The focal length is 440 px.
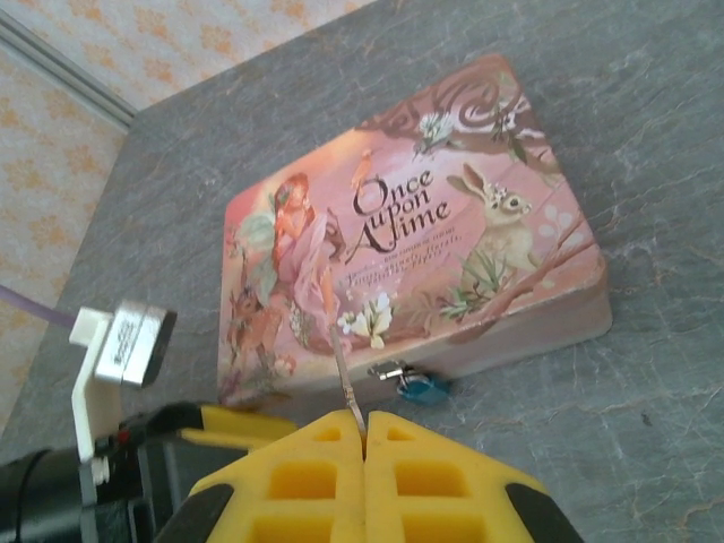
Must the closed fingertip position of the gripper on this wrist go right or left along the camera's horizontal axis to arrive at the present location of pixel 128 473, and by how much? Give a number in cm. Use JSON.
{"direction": "left", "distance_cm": 11.2}

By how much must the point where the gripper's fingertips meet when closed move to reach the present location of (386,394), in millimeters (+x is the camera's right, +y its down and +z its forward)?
(13, 52, 212)

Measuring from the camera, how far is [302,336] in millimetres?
274

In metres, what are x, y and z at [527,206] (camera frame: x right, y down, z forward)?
(0.084, -0.032, 0.230)

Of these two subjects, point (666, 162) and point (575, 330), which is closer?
point (575, 330)

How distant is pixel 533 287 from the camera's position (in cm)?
21.1

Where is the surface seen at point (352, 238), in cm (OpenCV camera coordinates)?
(-0.9, -1.9, 28.6)

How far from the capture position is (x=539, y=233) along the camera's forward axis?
0.221m

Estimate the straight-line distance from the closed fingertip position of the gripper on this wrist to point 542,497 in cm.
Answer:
4.0

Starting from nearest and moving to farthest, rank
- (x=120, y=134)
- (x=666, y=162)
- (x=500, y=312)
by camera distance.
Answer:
(x=500, y=312)
(x=666, y=162)
(x=120, y=134)

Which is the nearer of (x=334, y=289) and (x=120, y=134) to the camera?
(x=334, y=289)

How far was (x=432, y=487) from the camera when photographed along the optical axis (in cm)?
7.4

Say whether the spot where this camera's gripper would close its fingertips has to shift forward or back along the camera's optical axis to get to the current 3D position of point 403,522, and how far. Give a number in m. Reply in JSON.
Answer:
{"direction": "back", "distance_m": 0.036}

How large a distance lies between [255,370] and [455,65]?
13.16 inches

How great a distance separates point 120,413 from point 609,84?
391mm

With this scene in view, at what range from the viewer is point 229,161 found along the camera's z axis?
56.4cm

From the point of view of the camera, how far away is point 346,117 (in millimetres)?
476

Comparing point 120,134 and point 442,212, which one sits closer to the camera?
point 442,212

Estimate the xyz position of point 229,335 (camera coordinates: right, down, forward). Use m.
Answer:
(-0.096, 0.047, 0.308)

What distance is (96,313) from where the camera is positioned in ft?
0.753

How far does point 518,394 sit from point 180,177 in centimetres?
53.3

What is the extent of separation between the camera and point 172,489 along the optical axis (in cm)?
18.6

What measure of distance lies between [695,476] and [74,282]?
75.1 centimetres

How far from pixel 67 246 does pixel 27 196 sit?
94 mm

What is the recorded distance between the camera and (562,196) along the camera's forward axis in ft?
0.729

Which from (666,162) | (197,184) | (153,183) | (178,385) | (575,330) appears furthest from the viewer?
(153,183)

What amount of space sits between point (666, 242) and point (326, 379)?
22.2 cm
